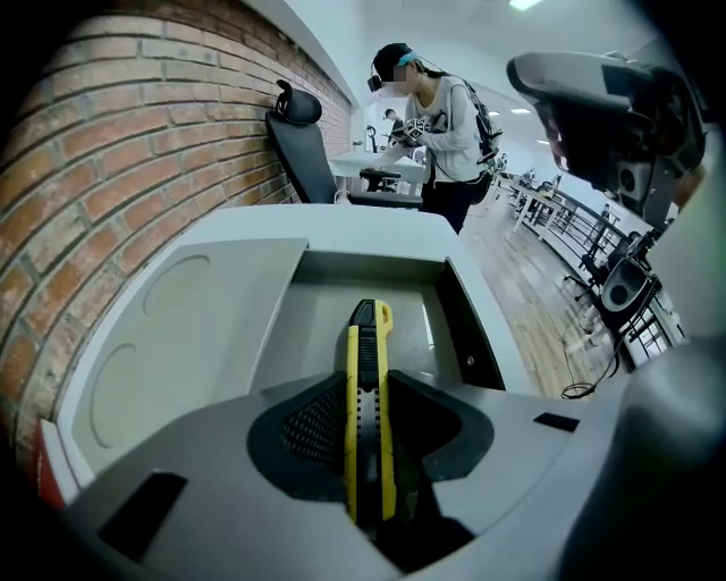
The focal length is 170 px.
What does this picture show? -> A gripper holds a yellow and black utility knife over a light-coloured container beside a brick wall, with a person in a cap standing in the room behind.
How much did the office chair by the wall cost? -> Can't tell from the photo.
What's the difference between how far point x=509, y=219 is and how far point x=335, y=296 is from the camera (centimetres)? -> 260
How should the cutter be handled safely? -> Hold the handle, with the blade retracted.
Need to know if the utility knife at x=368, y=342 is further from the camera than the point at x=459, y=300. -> no
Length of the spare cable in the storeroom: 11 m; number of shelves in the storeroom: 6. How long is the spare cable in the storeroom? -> The spare cable is 11 m long.
